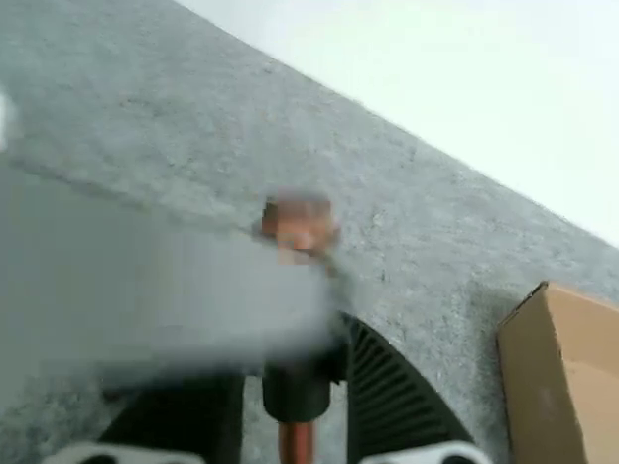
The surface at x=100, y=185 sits 28 centimeters from the camera.
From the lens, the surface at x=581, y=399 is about 26 centimeters away.
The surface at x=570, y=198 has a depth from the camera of 41 centimeters.
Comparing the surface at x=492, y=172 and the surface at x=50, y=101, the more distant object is the surface at x=492, y=172.
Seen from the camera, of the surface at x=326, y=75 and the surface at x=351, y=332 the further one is the surface at x=326, y=75.
